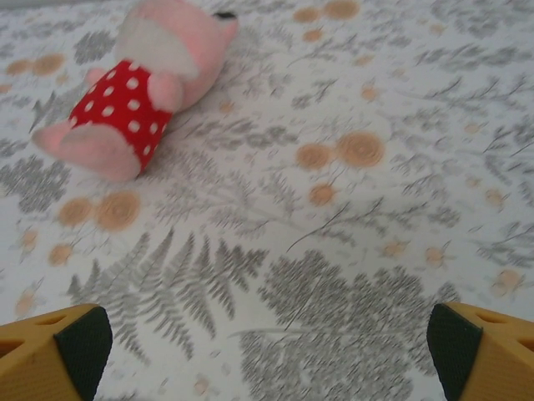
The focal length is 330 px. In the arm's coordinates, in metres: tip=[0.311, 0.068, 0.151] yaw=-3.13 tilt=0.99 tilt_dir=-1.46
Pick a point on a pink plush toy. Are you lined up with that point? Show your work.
Pink plush toy: pixel (171, 46)
Where the gripper would land if lowered straight down: (300, 358)
Error right in the image ~ -0.087 m
Error up in the image ~ 0.224 m
Image right, in the arm's axes = (cos(yaw), sin(yaw)) = (cos(-3.13), sin(-3.13)) = (-1.000, -0.012)
Image up, in the arm's axes = (-sin(yaw), cos(yaw)) = (0.012, -1.000)
Move = error right * image right + error up * image up = -0.087 * (-1.000, -0.012) + 0.224 * (0.012, -1.000) = (0.090, -0.223) m
Target = tip + move = (0.311, 0.068) + (0.090, -0.223) = (0.401, -0.155) m
Distance to move = sqrt(0.090**2 + (-0.223)**2) = 0.240 m
Lined up (within 0.02 m)? 0.240 >= 0.02, so no
